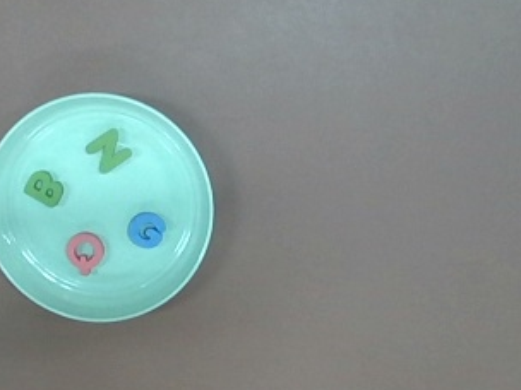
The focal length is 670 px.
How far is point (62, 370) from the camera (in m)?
0.618
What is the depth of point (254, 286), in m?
0.600
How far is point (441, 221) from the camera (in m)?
0.585
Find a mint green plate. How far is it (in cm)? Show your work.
Position in the image: (98, 204)
Endpoints: (97, 94), (97, 320)
Size in the image = 320 − 94 = 226 px
Physical size ≈ 19.6 cm
Depth = focal length × physical size ÷ size in the image = 670 × 19.6 ÷ 226 = 58.1 cm
